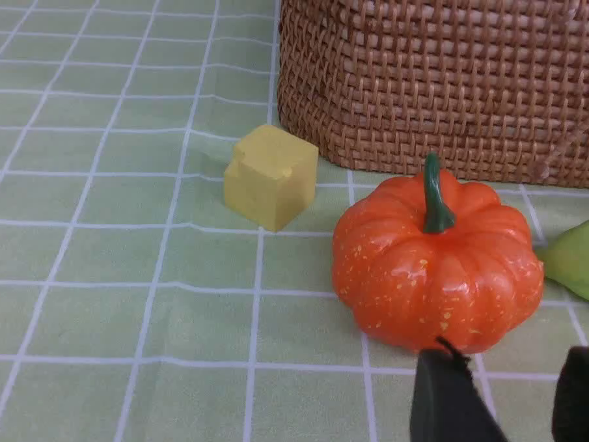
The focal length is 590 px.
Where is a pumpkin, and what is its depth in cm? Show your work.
Position in the image: (437, 267)
Endpoints: (376, 188), (497, 343)
Span in pixels = sqrt((497 - 376)^2 + (343 - 188)^2) = 197 px
Physical span ≈ 8.0 cm
Distance from the camera = focal length * physical span / span in pixels = 590 * 8.0 / 197 = 24.0 cm
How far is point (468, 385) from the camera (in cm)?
9.7
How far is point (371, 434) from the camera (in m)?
0.227
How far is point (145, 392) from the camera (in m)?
0.234
